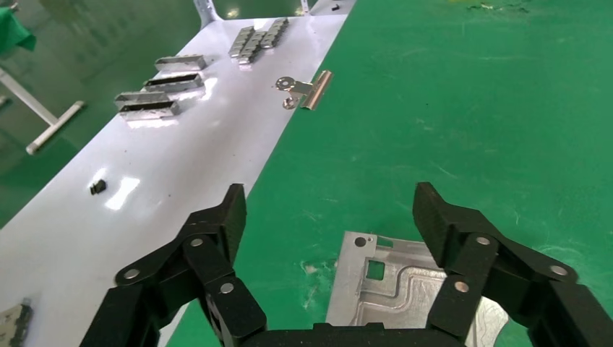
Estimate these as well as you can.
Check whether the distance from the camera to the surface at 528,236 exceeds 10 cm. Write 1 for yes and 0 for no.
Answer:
1
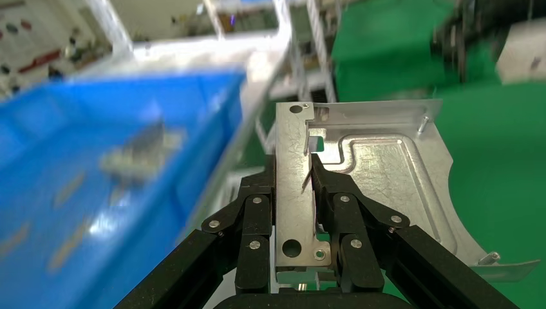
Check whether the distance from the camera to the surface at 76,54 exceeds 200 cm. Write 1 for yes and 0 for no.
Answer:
1
